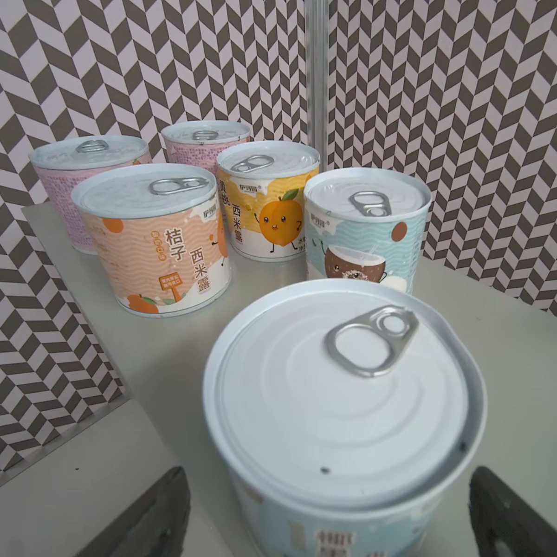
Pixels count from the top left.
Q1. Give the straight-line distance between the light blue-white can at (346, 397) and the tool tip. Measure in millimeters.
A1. 31 millimeters in a straight line.

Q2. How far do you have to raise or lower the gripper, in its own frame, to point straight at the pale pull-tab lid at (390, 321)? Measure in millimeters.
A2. Go 36 millimeters up.

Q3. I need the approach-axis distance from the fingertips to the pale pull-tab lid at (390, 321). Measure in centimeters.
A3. 3 centimeters.

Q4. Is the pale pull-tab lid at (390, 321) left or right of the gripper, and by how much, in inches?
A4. 1 inch to the right, more or less.

